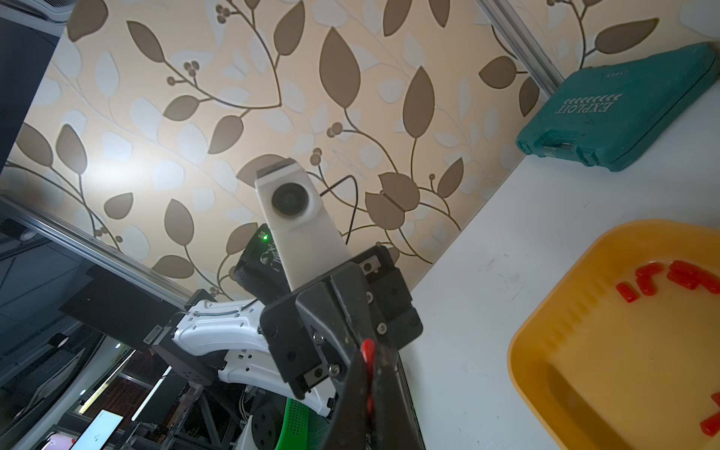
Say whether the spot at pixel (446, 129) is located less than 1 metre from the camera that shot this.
Yes.

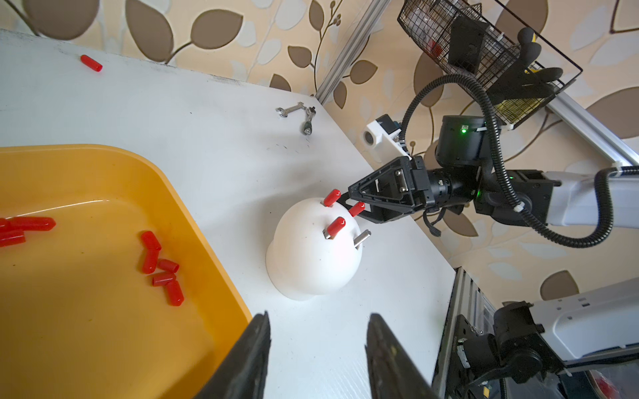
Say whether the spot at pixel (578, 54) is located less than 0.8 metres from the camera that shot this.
Yes.

